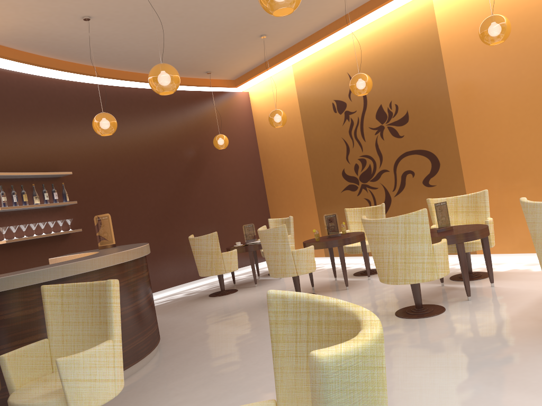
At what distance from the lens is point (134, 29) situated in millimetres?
6514

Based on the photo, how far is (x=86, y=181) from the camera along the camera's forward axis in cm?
752

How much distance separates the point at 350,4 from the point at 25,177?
5302 millimetres

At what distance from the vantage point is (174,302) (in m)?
7.55

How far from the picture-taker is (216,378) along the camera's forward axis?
3728 mm

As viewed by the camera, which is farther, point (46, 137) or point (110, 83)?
point (110, 83)

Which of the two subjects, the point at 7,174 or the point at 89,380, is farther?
the point at 7,174

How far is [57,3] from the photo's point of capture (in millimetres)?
5424

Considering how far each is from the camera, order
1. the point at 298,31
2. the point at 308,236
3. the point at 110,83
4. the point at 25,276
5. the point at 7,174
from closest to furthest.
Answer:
the point at 25,276, the point at 7,174, the point at 298,31, the point at 110,83, the point at 308,236

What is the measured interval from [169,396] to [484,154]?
5.05 metres

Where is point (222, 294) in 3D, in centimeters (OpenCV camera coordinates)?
(-78, 145, 745)

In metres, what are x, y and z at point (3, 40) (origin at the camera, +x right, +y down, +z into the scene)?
(-3.51, -2.13, 6.16)

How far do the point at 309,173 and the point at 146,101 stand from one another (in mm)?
3326

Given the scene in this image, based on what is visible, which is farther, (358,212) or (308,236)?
(308,236)

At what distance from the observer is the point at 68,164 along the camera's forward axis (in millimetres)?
7290

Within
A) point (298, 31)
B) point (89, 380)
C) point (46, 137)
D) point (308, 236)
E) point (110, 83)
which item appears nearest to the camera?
point (89, 380)

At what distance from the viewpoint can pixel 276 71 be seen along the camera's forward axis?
9.35 m

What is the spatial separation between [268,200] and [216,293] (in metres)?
3.21

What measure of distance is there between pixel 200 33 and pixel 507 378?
19.9ft

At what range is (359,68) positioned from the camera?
780 centimetres

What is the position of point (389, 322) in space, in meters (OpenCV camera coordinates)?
(1.11, 1.13, 4.42)

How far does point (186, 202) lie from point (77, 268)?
17.3 feet

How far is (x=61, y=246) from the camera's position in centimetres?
697
